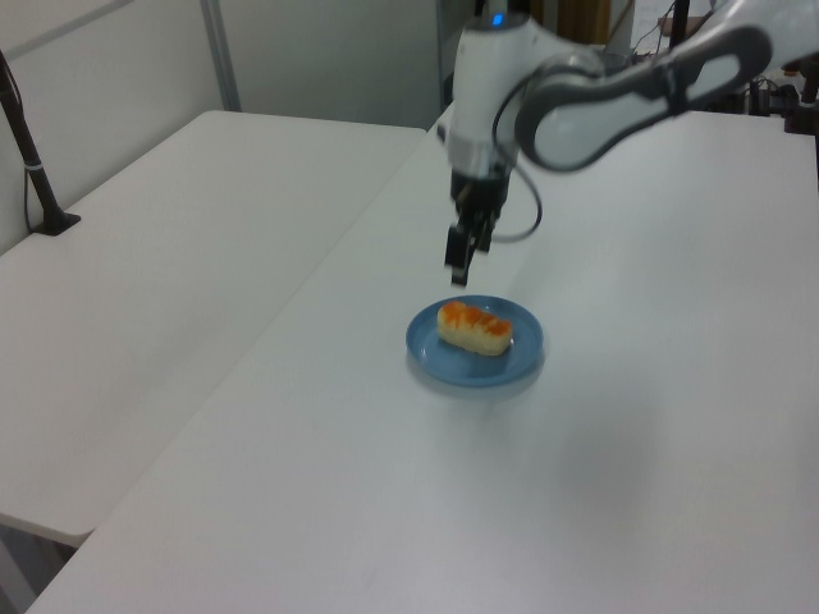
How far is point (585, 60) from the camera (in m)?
0.855
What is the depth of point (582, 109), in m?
0.788
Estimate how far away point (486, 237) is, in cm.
109.6
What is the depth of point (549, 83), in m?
0.812
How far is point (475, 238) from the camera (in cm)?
101.0
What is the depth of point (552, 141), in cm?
80.4
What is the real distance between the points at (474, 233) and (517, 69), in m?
0.223
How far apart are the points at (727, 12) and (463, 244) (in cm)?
38.6
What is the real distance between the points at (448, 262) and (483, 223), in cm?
6.9
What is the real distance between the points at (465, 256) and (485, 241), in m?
0.121
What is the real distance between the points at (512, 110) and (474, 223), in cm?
15.5
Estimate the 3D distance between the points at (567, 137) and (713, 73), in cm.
15.1
